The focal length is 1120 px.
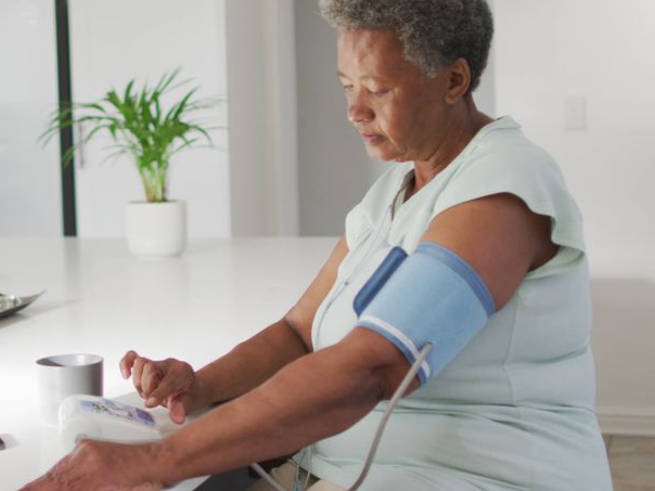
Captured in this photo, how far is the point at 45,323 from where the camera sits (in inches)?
76.0

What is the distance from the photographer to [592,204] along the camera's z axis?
143 inches

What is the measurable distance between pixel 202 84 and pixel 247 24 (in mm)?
416

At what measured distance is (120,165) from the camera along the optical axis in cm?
409

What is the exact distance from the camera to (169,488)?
3.72 feet

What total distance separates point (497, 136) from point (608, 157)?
231 cm

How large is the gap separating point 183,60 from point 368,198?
2.53 meters

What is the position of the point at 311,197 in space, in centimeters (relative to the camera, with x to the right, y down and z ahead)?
(-7, -23, 529)

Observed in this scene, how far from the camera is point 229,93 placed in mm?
4000

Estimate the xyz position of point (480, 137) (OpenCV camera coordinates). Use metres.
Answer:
(0.19, -0.14, 1.41)

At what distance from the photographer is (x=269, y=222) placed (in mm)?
4616

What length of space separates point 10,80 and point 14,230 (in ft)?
1.89

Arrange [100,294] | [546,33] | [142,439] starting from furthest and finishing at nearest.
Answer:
[546,33], [100,294], [142,439]

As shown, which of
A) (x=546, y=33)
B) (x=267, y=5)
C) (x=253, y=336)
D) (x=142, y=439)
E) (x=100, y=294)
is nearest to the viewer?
(x=142, y=439)

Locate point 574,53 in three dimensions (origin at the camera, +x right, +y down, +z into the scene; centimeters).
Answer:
(78, -61, 360)

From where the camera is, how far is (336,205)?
527cm

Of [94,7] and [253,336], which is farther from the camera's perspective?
[94,7]

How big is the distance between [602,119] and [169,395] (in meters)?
2.51

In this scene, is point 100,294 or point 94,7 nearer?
point 100,294

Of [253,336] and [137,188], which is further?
[137,188]

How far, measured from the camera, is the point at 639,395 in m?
3.70

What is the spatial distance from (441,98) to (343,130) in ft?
12.3

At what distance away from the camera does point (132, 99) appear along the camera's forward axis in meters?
2.65
